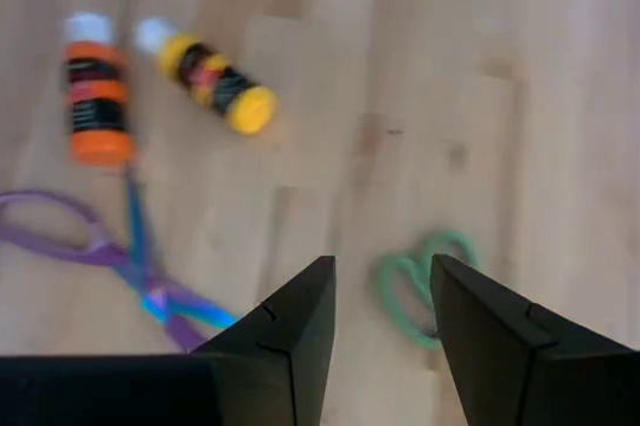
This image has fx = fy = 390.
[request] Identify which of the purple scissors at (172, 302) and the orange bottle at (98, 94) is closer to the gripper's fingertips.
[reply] The purple scissors.
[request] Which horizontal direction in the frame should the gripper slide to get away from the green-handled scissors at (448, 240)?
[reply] Left.
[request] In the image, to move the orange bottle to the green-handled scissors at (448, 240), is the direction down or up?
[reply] Down.
